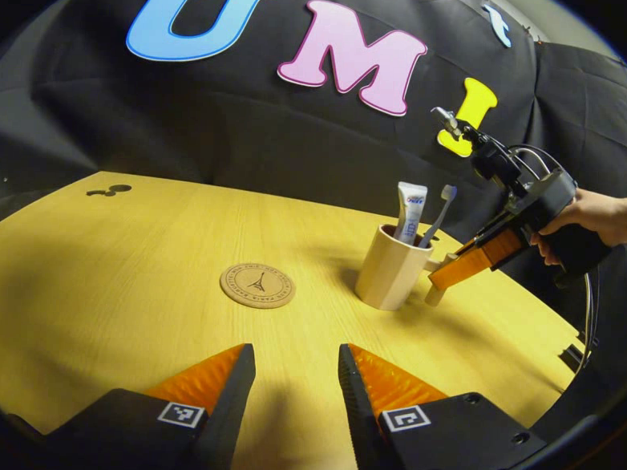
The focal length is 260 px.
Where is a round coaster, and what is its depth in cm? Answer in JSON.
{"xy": [258, 285], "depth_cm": 29.9}
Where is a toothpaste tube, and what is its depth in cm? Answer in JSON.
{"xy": [411, 191], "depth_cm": 30.3}
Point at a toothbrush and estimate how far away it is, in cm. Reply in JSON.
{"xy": [422, 245], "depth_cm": 31.4}
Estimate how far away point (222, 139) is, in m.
0.554
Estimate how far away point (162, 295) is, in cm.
23.1
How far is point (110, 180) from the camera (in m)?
0.480
